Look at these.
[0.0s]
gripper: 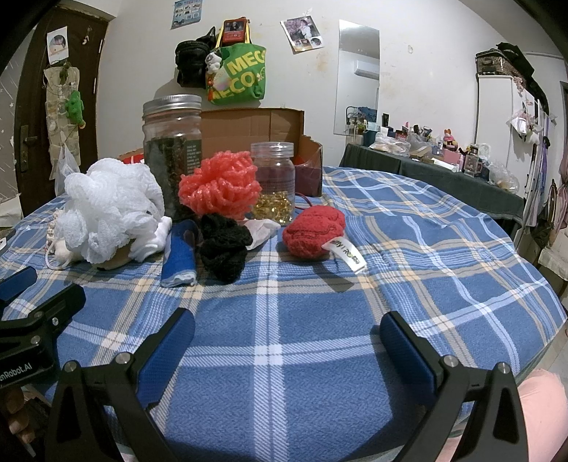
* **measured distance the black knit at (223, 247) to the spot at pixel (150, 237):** 0.067 metres
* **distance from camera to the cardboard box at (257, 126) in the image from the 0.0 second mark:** 0.491 metres
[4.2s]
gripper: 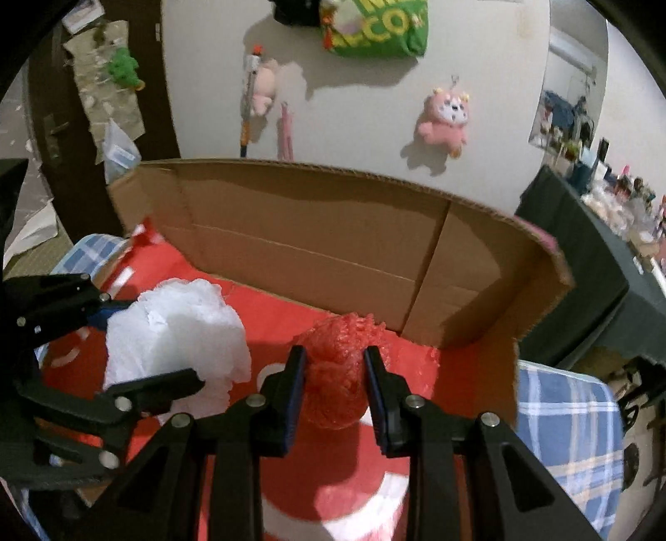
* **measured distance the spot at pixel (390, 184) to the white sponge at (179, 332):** 0.133 metres
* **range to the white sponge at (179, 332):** 0.108 metres
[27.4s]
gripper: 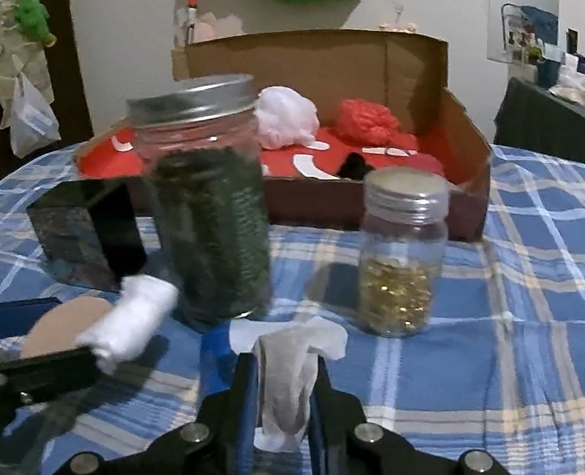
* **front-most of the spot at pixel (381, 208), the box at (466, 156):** the spot at pixel (381, 208)
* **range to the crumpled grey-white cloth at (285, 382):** 0.107 metres
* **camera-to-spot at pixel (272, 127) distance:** 0.392 metres
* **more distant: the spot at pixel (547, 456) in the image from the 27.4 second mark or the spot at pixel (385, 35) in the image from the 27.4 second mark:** the spot at pixel (385, 35) in the image from the 27.4 second mark
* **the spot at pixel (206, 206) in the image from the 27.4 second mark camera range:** 0.150 metres
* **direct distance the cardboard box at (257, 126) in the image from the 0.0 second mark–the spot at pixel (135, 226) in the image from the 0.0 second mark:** 0.438 metres
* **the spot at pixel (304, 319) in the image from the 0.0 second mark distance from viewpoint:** 0.111 metres
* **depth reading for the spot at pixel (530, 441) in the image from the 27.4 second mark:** 0.116 metres
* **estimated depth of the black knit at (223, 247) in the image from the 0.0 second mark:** 0.128 metres
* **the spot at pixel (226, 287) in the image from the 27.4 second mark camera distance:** 0.173 metres
